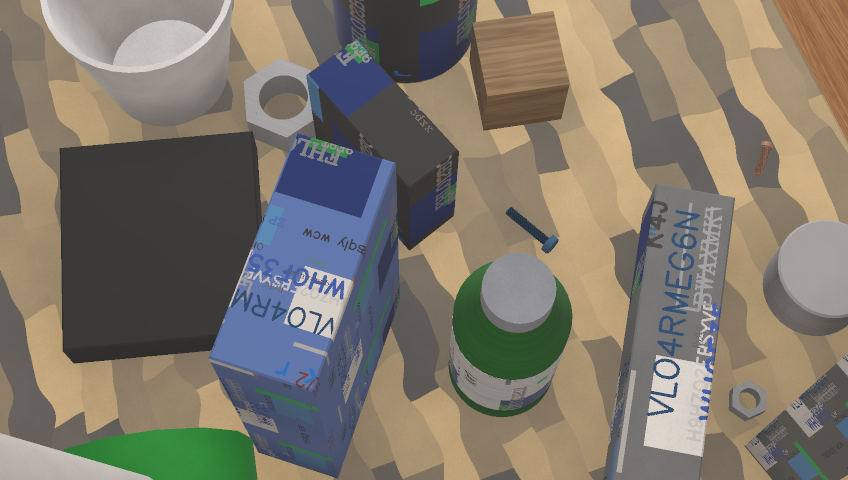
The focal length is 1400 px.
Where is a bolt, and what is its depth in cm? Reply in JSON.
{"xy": [533, 230], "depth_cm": 69.7}
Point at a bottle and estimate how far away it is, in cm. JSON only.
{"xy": [508, 335], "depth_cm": 57.6}
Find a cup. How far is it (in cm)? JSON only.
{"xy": [149, 43], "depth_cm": 73.3}
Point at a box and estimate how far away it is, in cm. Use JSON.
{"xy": [388, 133], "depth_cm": 63.1}
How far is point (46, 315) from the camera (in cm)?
68.7
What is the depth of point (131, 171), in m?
0.687
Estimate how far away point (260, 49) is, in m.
0.737
